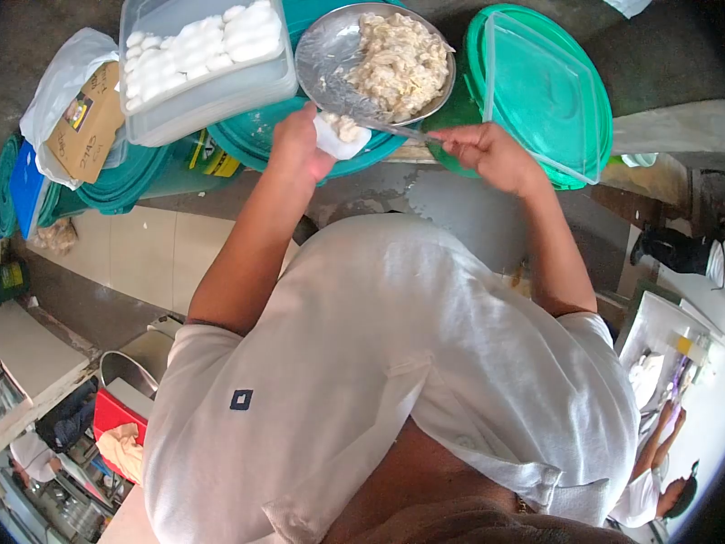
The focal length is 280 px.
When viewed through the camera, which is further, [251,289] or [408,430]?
[251,289]

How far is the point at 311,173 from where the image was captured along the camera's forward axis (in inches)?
11.94

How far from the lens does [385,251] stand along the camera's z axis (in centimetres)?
27.5

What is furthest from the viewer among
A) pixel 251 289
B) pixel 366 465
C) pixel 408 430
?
pixel 251 289

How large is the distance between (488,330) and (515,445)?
0.096 metres

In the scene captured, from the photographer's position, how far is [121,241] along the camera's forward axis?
1323mm

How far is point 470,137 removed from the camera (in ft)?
0.939

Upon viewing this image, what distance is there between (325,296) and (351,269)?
0.039 m

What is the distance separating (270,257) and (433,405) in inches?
9.09

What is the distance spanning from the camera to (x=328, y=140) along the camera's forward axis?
34.6 cm

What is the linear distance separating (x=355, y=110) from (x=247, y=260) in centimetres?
29.6

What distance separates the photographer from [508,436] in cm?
13.3

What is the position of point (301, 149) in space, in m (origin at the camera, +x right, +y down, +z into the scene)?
(-0.067, -0.136, 0.283)

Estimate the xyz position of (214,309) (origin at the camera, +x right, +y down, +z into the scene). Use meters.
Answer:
(-0.170, 0.044, 0.287)

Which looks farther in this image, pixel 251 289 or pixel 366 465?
pixel 251 289

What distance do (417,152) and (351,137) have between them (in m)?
0.675

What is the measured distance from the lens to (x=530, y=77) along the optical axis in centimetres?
39.4

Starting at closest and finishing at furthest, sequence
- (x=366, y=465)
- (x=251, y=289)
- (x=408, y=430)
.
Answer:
(x=366, y=465)
(x=408, y=430)
(x=251, y=289)

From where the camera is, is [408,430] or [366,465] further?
[408,430]

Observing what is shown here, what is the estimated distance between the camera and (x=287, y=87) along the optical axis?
0.346 m

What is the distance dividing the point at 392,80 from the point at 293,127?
0.193 meters

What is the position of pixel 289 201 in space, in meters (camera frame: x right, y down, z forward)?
(-0.081, -0.078, 0.297)

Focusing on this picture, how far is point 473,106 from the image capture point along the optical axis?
16.98 inches
